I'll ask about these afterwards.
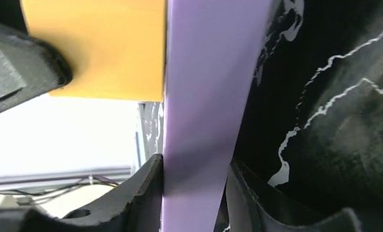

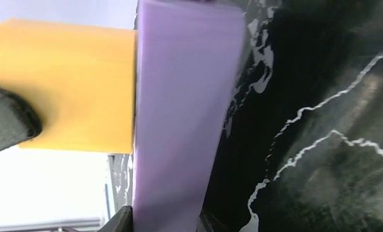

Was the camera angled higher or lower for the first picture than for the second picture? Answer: lower
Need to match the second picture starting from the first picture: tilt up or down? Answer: up
